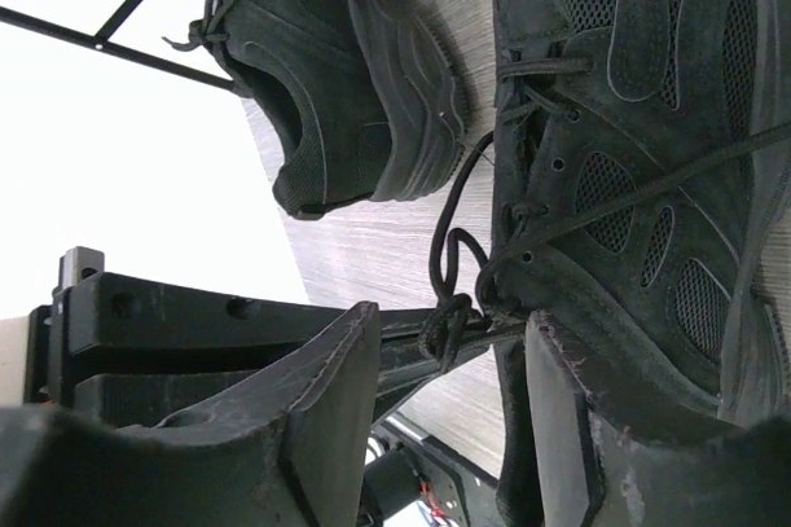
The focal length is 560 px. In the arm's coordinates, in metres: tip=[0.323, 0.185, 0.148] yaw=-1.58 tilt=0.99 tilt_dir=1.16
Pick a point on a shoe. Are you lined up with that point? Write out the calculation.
Shoe: pixel (369, 141)
Going straight down, the gripper lands at: (577, 259)
Error right in the image ≈ -0.170 m
Error up in the image ≈ -0.018 m, ignoring height (the point only appears above the landing spot because of the viewpoint)
Image right, in the arm's axes = (cos(yaw), sin(yaw)) = (cos(-1.58), sin(-1.58)) = (-0.009, -1.000)
Image up, in the arm's axes = (-sin(yaw), cos(yaw)) = (1.000, -0.009)
Move = error right · image right + error up · image up = -0.170 · (-0.009, -1.000) + (-0.018) · (1.000, -0.009) = (-0.016, 0.170) m
New position = tip + move = (0.323, 0.185) + (-0.016, 0.170) = (0.307, 0.355) m
Length of the move = √((-0.016)² + 0.170²) = 0.171 m
Lined up (within 0.02 m)? 0.171 ≥ 0.02, so no
